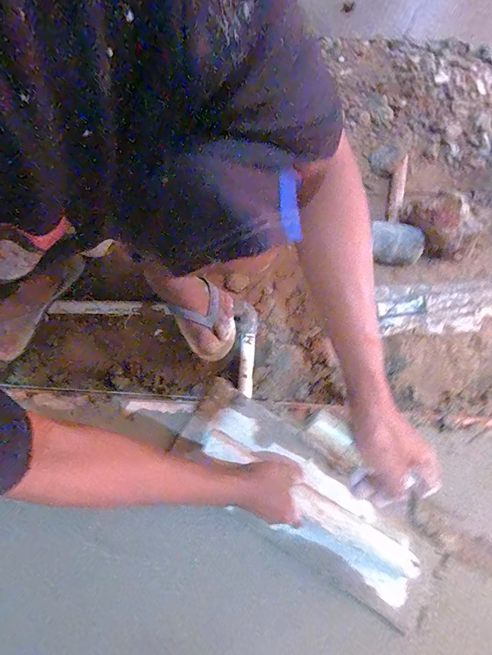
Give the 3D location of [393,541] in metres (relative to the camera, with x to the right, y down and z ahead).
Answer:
(0.222, 0.322, 0.506)

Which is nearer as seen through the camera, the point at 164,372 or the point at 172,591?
the point at 172,591

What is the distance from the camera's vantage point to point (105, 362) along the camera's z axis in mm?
666

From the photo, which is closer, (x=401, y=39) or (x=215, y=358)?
(x=215, y=358)

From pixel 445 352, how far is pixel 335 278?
0.40 meters

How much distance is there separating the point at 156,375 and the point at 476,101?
92.2cm

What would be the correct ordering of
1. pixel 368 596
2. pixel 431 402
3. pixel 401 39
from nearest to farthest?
1. pixel 368 596
2. pixel 431 402
3. pixel 401 39

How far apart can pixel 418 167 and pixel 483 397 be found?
0.49 meters

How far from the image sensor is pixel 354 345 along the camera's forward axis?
0.35 m

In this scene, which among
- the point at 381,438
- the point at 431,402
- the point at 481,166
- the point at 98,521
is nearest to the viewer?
the point at 381,438

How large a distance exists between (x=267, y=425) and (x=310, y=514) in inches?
5.49

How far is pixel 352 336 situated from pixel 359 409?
0.244ft

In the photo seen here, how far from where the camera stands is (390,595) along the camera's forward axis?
50.6cm

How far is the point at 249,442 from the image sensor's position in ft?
1.79

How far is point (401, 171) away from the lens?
69.9 cm

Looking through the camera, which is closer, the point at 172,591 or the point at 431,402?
the point at 172,591

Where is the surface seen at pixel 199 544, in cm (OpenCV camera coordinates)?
(-7.0, 32.9, 51.0)

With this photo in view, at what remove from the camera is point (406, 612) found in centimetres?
50.1

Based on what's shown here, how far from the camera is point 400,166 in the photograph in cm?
70.2

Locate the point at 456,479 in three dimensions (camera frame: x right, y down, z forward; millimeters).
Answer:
(352, 255, 564)

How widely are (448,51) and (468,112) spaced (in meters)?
0.17

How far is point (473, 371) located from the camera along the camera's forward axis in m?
0.63

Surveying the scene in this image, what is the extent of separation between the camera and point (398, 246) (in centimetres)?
62.4
